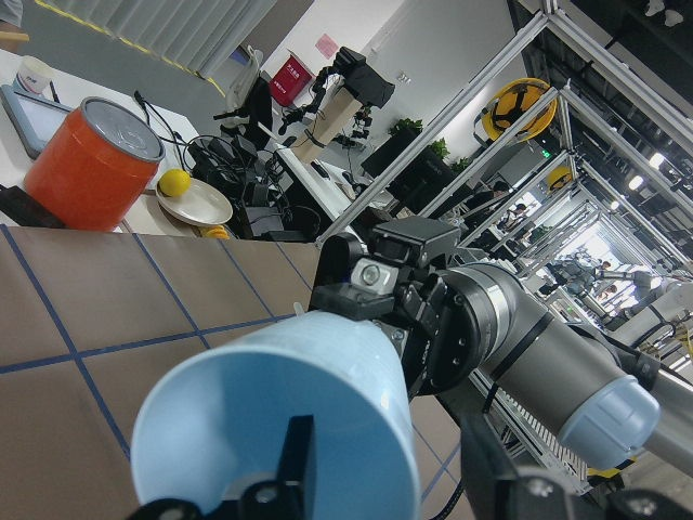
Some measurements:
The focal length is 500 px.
What distance separates the spot at (378, 468) from the camera (m)?
Answer: 0.184 metres
Depth of the spot at (216, 367) from the viewer (m)?
Answer: 0.186 metres
From where this photo was taken, how far away is the spot at (405, 470) (m)?
Answer: 0.173 metres
Quick check: how far is the spot at (378, 468) from the spot at (61, 289) (m)?
Answer: 0.673 metres
From the camera, how far is the spot at (116, 368) (m)?
Answer: 0.688 metres
Tell me the distance from the viewpoint to the spot at (61, 289). (in m)
Answer: 0.708 metres
Which sits in front relative to the camera, the spot at (197, 489) or the spot at (140, 336)?
Answer: the spot at (197, 489)
